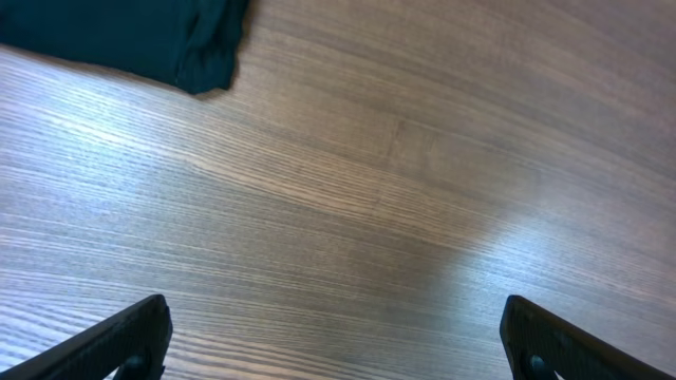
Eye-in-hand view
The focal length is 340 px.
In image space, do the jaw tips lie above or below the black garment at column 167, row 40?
Below
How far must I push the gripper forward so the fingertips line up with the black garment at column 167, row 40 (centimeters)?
18.8 cm
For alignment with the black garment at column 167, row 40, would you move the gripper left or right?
Left
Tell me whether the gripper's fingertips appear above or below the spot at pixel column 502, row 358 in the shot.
Above
